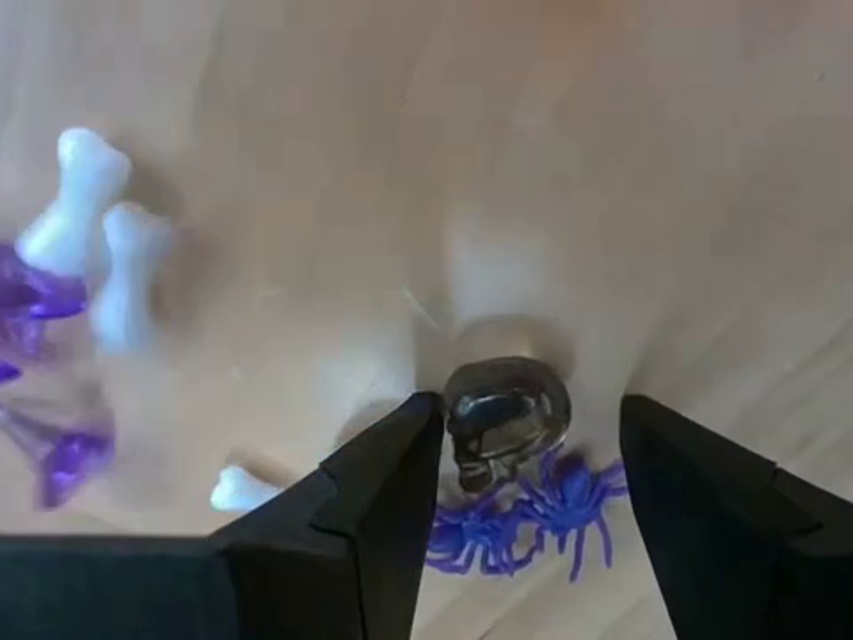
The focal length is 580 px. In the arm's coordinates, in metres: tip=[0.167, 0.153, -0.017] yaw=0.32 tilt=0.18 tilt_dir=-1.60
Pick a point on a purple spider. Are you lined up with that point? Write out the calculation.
Purple spider: pixel (560, 505)
Going straight down, the gripper lands at: (540, 425)
Offset right in the picture ≈ 0.005 m
Offset up in the picture ≈ -0.021 m
Picture right, in the arm's axes = (cos(yaw), sin(yaw)) = (cos(0.32), sin(0.32)) = (0.949, 0.315)
Picture up, in the arm's axes = (-sin(yaw), cos(yaw)) = (-0.315, 0.949)
Move = offset right × picture right + offset up × picture up = 0.005 × (0.949, 0.315) + (-0.021) × (-0.315, 0.949) = (0.011, -0.018) m
Target = tip + move = (0.167, 0.153) + (0.011, -0.018) = (0.178, 0.135) m
Length of the move = √(0.011² + (-0.018)²) = 0.021 m
Lined up (within 0.02 m)? 0.021 ≥ 0.02, so no
